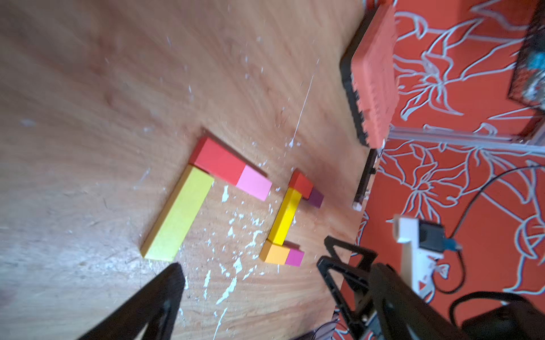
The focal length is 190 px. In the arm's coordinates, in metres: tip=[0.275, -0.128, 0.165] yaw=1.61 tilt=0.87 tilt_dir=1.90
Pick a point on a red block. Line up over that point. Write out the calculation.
Red block: pixel (211, 157)
Where the gripper would land: (164, 193)
Offset right in the picture ≈ 0.044 m
Offset up in the picture ≈ 0.029 m
Picture right, in the arm's axes = (cos(yaw), sin(yaw)) = (cos(1.61), sin(1.61)) = (-0.039, 0.999)
Picture up, in the arm's axes = (-sin(yaw), cos(yaw)) = (-0.999, -0.039)
Move = offset right * picture right + offset up * picture up = 0.044 * (-0.039, 0.999) + 0.029 * (-0.999, -0.039) = (-0.031, 0.043) m
Target = tip + move = (0.275, -0.128) + (-0.031, 0.043) = (0.244, -0.085) m
Distance to move = sqrt((-0.031)^2 + 0.043^2) = 0.053 m
Lined up before moving (within 0.02 m)? 0.053 >= 0.02, so no
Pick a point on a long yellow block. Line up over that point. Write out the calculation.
Long yellow block: pixel (178, 214)
Where the gripper would land: (164, 193)
Offset right in the picture ≈ 0.006 m
Offset up in the picture ≈ -0.019 m
Picture right, in the arm's axes = (cos(yaw), sin(yaw)) = (cos(1.61), sin(1.61)) = (-0.039, 0.999)
Picture up, in the arm's axes = (-sin(yaw), cos(yaw)) = (-0.999, -0.039)
Move = offset right * picture right + offset up * picture up = 0.006 * (-0.039, 0.999) + (-0.019) * (-0.999, -0.039) = (0.019, 0.007) m
Target = tip + move = (0.275, -0.128) + (0.019, 0.007) = (0.294, -0.121) m
Distance to move = sqrt(0.019^2 + 0.007^2) = 0.02025 m
Lined up before moving (within 0.02 m)? 0.02025 >= 0.02, so no
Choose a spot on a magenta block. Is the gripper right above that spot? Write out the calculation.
Magenta block: pixel (254, 183)
Where the gripper would land: (164, 193)
Offset right in the picture ≈ 0.105 m
Offset up in the picture ≈ -0.014 m (measured in the arm's xy plane; from this camera angle, the point appears above the landing spot)
Picture right, in the arm's axes = (cos(yaw), sin(yaw)) = (cos(1.61), sin(1.61)) = (-0.039, 0.999)
Picture up, in the arm's axes = (-sin(yaw), cos(yaw)) = (-0.999, -0.039)
Move = offset right * picture right + offset up * picture up = 0.105 * (-0.039, 0.999) + (-0.014) * (-0.999, -0.039) = (0.010, 0.105) m
Target = tip + move = (0.275, -0.128) + (0.010, 0.105) = (0.285, -0.023) m
Distance to move = sqrt(0.010^2 + 0.105^2) = 0.105 m
Lined up (within 0.02 m)? 0.105 >= 0.02, so no
